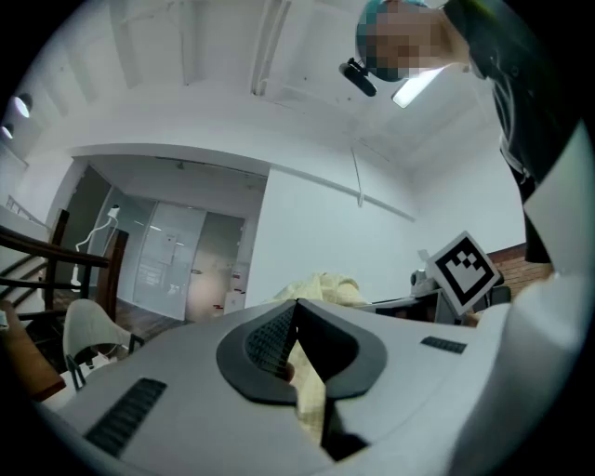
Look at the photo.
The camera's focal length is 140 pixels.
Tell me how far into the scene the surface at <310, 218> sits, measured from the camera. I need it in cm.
Close to 119.4 cm.
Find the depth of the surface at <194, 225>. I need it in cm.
Looks like 255.1 cm.
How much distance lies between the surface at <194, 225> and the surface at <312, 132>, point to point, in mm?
Somewhere around 2764 mm.
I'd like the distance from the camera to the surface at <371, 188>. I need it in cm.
It's roughly 153.4 cm from the lens.
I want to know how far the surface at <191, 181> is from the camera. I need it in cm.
Close to 266.0 cm.
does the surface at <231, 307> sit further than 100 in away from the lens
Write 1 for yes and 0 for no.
0
